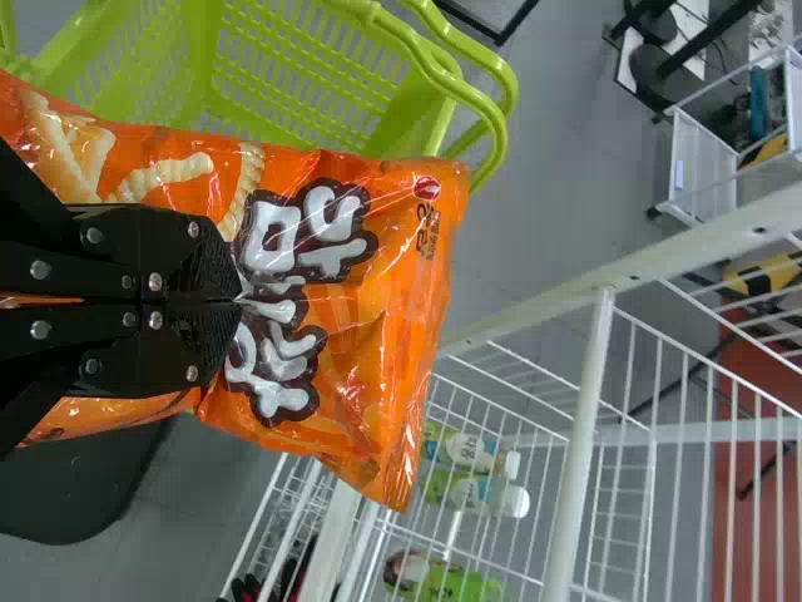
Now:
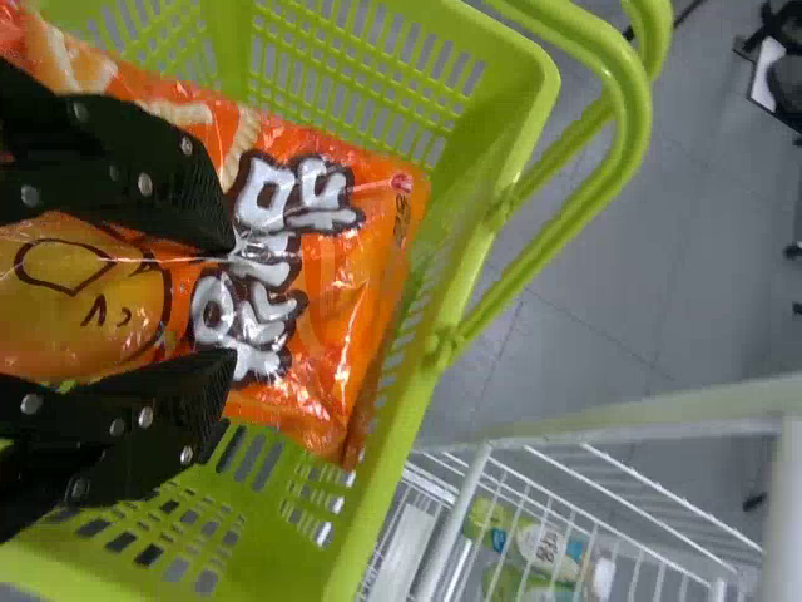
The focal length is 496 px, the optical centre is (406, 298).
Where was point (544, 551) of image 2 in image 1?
[467, 451]
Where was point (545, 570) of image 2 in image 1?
[467, 465]
